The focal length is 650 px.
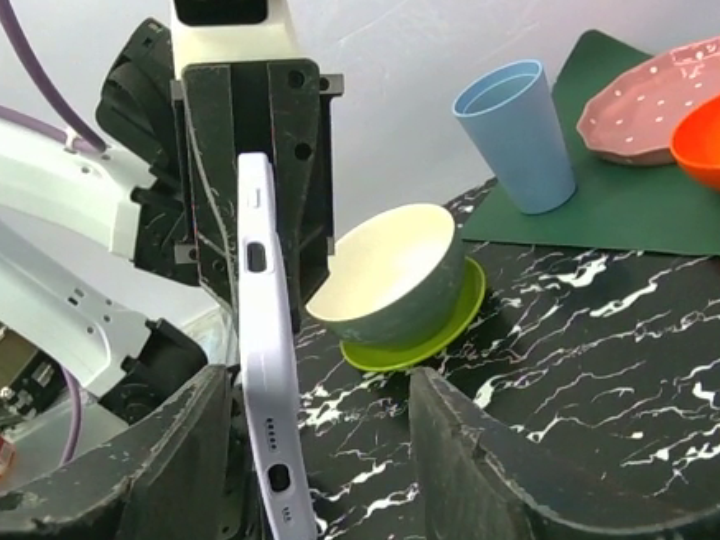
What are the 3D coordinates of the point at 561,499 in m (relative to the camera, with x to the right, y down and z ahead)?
(0.023, 0.026, 0.074)

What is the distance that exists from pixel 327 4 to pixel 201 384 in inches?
25.47

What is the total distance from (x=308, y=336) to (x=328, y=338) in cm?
3.2

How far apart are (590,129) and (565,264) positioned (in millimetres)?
190

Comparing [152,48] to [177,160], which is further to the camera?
[177,160]

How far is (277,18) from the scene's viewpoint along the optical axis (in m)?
0.298

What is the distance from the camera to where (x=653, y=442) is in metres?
0.399

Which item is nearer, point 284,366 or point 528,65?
point 284,366

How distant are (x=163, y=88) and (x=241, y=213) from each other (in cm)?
18.1

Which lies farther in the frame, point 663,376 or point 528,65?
point 528,65

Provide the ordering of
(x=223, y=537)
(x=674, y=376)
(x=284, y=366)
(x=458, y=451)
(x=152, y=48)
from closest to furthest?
(x=458, y=451) < (x=284, y=366) < (x=152, y=48) < (x=674, y=376) < (x=223, y=537)

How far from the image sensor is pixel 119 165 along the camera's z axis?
40.6 centimetres

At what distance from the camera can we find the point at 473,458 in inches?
3.56

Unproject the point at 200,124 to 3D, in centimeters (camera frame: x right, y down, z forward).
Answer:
(-6.8, -6.2, 27.4)

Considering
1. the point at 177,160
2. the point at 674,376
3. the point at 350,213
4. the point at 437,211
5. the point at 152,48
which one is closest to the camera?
the point at 152,48

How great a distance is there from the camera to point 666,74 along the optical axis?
0.698 metres

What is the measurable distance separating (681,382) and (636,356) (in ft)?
0.130

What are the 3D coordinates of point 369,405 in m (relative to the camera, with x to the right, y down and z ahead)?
(0.008, 0.119, 0.560)

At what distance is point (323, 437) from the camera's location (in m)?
0.561

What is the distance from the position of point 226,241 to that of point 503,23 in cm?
56.8

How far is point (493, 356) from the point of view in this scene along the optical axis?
20.85 inches

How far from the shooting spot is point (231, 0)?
0.282 m

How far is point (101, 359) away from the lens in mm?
495
